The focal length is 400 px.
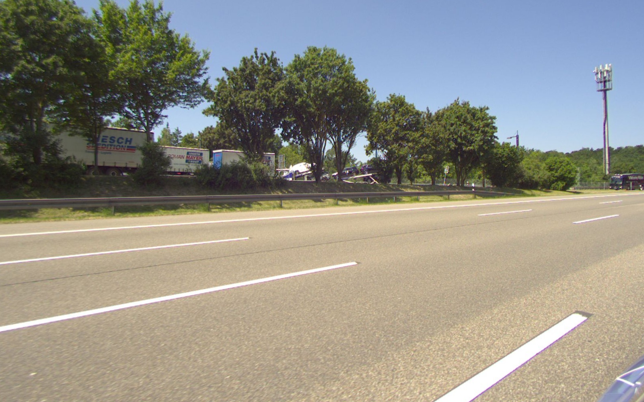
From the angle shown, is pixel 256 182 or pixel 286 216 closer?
pixel 286 216

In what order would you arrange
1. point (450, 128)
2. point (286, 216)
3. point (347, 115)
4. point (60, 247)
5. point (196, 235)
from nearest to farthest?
point (60, 247) < point (196, 235) < point (286, 216) < point (347, 115) < point (450, 128)

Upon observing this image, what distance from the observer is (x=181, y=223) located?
42.7 ft

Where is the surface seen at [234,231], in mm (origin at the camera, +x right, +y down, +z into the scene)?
(-2470, 810, 11264)

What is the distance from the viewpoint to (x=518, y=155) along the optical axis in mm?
50646

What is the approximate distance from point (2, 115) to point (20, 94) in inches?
79.0

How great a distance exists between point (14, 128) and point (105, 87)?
26.0 ft

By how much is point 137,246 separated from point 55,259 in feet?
5.33

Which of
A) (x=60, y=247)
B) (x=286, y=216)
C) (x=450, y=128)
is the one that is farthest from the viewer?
(x=450, y=128)

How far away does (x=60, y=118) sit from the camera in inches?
943

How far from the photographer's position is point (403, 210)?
1948 centimetres

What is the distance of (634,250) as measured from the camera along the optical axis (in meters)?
9.10

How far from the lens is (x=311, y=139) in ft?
111

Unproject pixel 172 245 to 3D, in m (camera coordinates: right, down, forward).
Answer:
(-3.27, 0.93, 8.70)

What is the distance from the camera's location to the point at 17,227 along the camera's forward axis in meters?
11.3

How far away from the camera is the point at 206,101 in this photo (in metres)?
28.8

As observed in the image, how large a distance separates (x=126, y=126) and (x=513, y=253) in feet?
77.7

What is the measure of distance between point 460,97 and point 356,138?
836 inches

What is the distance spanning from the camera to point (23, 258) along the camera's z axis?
7.14 m

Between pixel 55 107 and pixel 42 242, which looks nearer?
pixel 42 242

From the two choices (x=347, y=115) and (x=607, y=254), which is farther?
(x=347, y=115)

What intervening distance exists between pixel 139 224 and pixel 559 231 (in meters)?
12.8

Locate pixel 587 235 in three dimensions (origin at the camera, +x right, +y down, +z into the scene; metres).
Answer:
(7.44, 0.91, 11.62)
